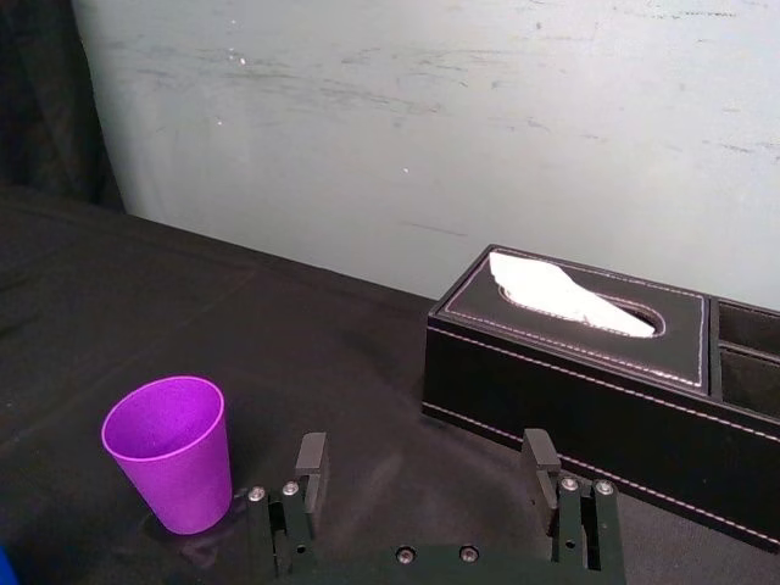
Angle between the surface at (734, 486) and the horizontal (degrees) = 90
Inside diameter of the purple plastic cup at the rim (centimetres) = 6.1
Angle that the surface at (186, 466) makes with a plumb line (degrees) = 8
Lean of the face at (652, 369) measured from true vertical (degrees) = 89
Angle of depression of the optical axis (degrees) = 32
